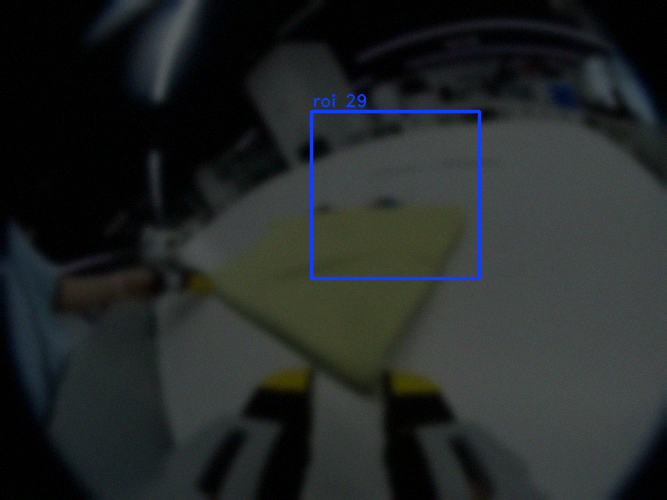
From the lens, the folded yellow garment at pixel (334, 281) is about 8 in away.
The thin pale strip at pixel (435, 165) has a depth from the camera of 14 in.
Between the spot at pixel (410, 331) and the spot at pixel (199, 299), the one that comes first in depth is the spot at pixel (410, 331).
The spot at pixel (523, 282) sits 5 in from the camera.
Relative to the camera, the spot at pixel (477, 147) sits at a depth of 14 in.
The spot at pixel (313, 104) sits 86 in from the camera.
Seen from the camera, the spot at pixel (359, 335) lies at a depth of 5 in.
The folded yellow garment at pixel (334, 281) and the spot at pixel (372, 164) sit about 18 in from each other.
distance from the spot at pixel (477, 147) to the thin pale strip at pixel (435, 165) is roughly 5 in
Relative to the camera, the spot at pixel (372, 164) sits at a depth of 21 in.
